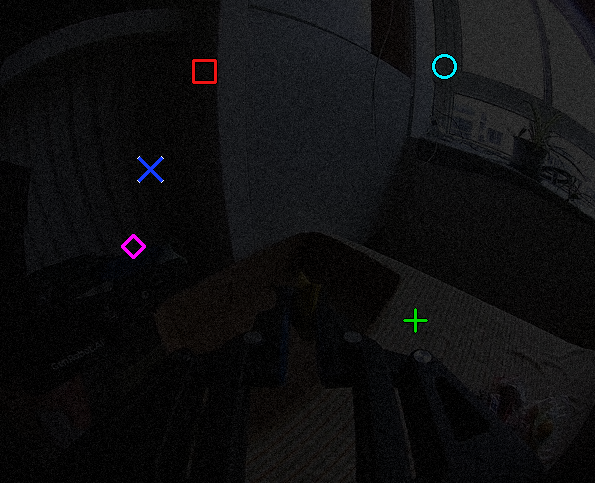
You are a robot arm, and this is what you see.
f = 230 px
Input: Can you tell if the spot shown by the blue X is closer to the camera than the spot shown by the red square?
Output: no
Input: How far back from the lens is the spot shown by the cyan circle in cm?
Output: approx. 85.3 centimeters
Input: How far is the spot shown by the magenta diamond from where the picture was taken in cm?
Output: approx. 30.1 centimeters
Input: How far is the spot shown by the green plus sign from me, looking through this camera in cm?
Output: approx. 27.2 centimeters
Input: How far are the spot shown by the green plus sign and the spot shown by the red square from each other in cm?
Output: approx. 40.1 centimeters
